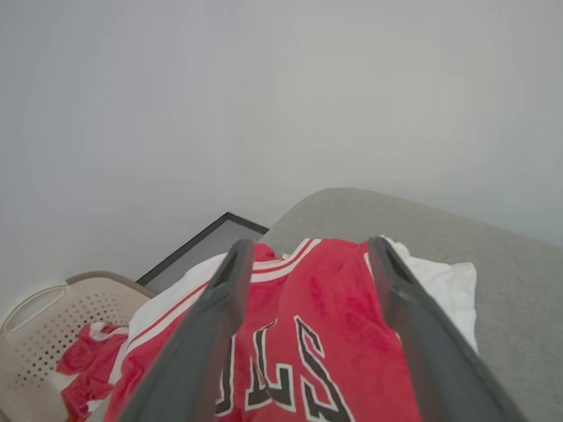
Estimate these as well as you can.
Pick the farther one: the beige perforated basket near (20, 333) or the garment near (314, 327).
The beige perforated basket
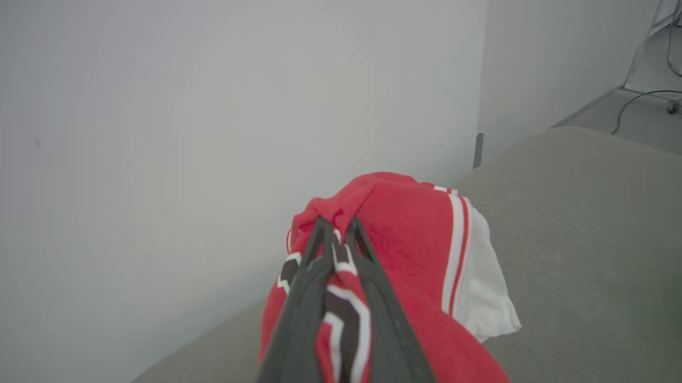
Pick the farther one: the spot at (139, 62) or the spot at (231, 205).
The spot at (231, 205)
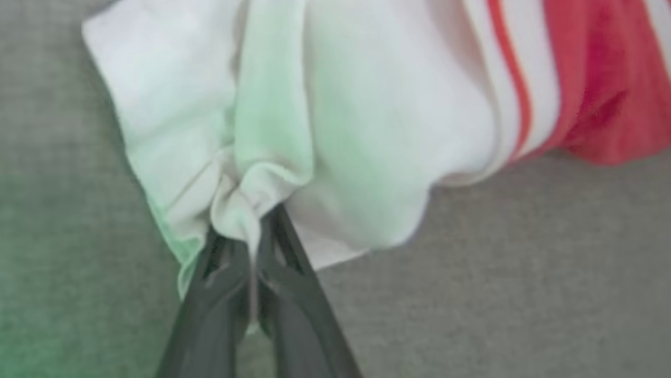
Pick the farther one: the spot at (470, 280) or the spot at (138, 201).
The spot at (470, 280)
